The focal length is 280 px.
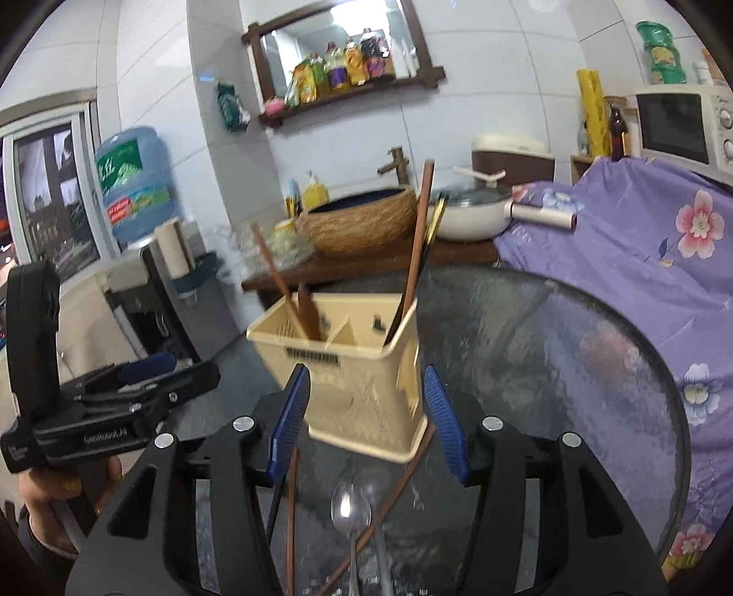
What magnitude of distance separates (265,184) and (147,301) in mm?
655

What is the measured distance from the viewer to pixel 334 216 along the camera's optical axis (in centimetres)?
74.7

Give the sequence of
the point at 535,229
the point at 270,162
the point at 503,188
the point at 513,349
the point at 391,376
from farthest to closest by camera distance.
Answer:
1. the point at 270,162
2. the point at 503,188
3. the point at 535,229
4. the point at 513,349
5. the point at 391,376

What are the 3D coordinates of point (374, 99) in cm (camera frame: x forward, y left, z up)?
(91.8, -3.3, 77.7)

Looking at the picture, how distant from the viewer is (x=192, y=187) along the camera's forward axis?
803 mm

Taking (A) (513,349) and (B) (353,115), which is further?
(B) (353,115)

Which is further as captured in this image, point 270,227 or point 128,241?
point 270,227

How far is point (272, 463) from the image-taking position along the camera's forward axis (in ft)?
0.21

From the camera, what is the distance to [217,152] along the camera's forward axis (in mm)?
771

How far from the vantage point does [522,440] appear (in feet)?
0.21

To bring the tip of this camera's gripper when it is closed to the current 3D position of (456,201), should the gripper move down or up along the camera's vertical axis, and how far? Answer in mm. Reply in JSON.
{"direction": "up", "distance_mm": 283}

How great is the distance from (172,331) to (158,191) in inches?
18.81

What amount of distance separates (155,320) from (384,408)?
1006 mm

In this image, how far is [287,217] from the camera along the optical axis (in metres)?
1.21

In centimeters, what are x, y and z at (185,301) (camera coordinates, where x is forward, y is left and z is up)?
(77.8, 58.4, -1.9)

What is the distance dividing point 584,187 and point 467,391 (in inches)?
34.16

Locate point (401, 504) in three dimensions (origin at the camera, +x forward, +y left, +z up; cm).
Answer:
(21.0, -3.3, -19.5)

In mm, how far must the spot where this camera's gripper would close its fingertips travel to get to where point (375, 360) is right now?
52

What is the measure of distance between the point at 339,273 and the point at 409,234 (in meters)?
0.26

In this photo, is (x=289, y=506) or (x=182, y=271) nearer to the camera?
(x=289, y=506)

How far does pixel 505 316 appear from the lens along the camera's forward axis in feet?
1.40

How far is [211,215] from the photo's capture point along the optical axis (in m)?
0.85

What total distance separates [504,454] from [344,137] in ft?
3.89

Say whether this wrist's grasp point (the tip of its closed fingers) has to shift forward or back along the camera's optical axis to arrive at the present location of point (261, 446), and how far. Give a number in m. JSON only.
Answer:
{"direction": "back", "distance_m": 0.061}

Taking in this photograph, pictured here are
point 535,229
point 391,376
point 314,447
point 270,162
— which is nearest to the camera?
point 391,376

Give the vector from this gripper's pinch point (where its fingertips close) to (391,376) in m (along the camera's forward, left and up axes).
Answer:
(0.062, -0.017, -0.019)

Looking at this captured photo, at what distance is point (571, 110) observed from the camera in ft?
2.43
